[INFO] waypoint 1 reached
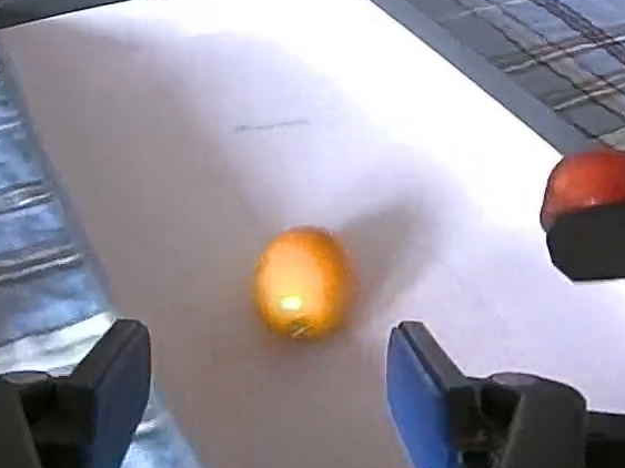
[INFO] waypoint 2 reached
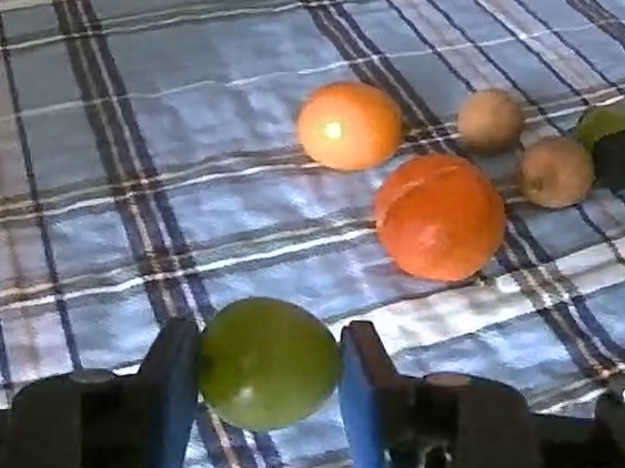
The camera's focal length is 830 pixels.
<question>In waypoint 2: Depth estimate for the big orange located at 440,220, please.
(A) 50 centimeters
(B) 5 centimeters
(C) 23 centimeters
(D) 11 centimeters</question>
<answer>(C)</answer>
